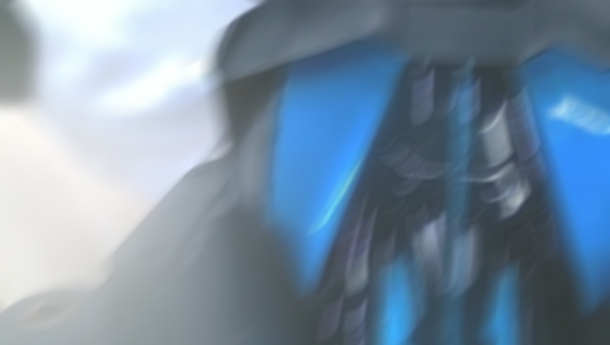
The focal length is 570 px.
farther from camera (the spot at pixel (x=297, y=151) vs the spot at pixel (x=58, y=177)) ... spot at pixel (x=58, y=177)
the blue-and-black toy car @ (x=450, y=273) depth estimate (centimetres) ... 7.4
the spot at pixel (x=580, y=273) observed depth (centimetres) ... 6.8
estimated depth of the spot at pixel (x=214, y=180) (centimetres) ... 8.5
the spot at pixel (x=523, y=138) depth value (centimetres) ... 7.0
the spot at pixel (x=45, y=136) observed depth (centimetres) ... 31.3
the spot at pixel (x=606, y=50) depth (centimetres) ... 6.7
